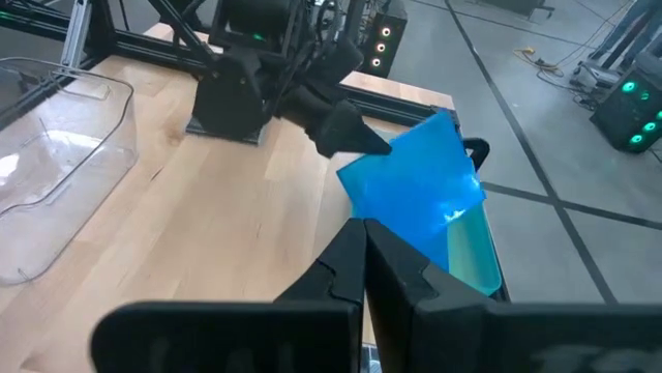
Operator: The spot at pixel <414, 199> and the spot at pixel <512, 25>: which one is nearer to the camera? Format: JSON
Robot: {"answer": "spot at pixel <414, 199>"}
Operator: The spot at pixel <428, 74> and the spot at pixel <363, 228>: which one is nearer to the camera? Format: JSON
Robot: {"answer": "spot at pixel <363, 228>"}
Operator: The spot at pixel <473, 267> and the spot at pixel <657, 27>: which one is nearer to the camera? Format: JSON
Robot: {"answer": "spot at pixel <473, 267>"}
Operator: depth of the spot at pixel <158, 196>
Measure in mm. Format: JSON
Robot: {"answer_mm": 443}
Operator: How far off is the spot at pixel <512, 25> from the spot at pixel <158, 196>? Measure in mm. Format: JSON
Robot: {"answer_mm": 5577}
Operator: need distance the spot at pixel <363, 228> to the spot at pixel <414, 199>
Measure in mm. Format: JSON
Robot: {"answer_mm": 337}
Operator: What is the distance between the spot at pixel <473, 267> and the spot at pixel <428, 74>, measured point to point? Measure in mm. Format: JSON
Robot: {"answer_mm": 2827}
